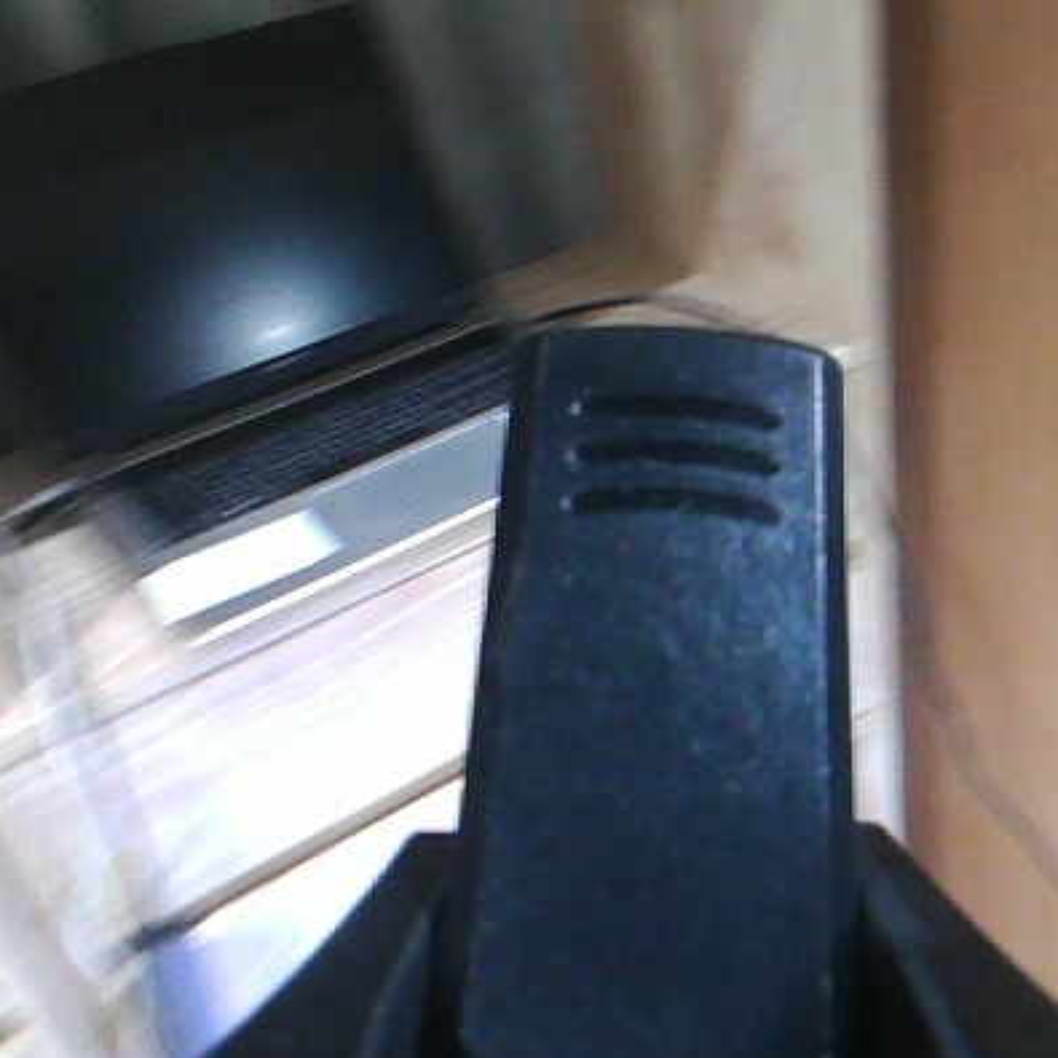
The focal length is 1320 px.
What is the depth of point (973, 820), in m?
1.208
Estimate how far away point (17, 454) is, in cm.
87.5
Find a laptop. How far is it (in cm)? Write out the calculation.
Location: (199, 239)
Endpoints: (9, 411), (445, 218)
Apparent span = √((445 - 9)² + (411 - 218)²) = 477 px
True span ≈ 31.0 cm
Depth = focal length × true span / apparent span = 1320 × 31.0 / 477 = 85.8 cm
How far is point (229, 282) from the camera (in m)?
0.858
